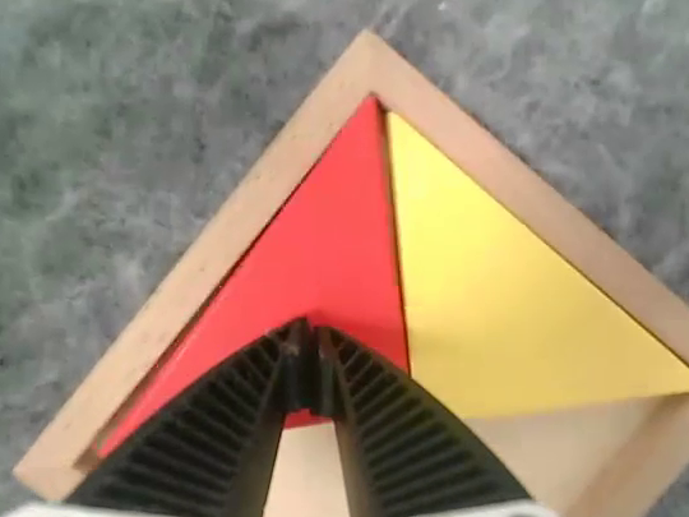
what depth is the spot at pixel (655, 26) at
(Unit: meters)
0.130
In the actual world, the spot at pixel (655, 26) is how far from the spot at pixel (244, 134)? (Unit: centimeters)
9.5
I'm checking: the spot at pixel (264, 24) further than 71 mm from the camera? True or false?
True
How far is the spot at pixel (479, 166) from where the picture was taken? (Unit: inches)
4.9
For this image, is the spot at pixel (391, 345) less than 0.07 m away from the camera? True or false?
False
